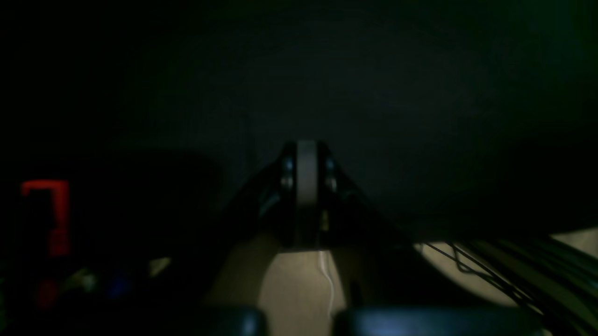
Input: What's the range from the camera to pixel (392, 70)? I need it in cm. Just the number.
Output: 16.7
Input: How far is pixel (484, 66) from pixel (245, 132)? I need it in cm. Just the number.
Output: 16.5
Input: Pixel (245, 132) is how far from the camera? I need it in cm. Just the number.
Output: 17.5
